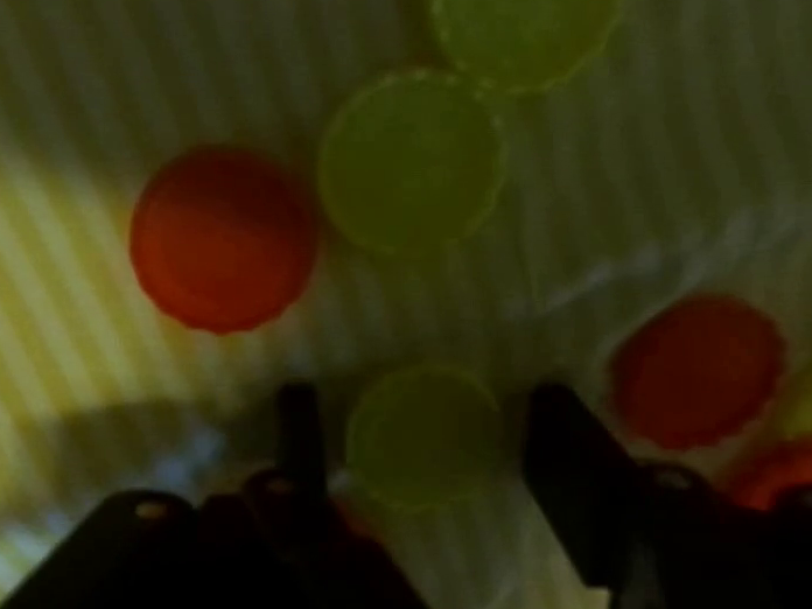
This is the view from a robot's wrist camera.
Prompt: Tell me if the yellow chip is wider than 1 centimetre.
Options: No | Yes
Response: Yes

Prompt: Report the depth value at the yellow chip.
Options: 16.2 centimetres | 8.4 centimetres
Response: 16.2 centimetres

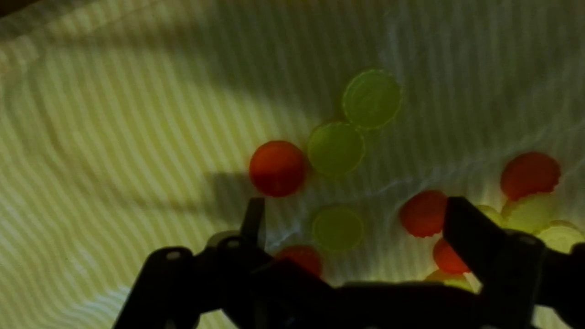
Prompt: Report the depth value at the red chip seen at column 424, row 213.
Options: 30.9 centimetres | 20.1 centimetres
Response: 20.1 centimetres

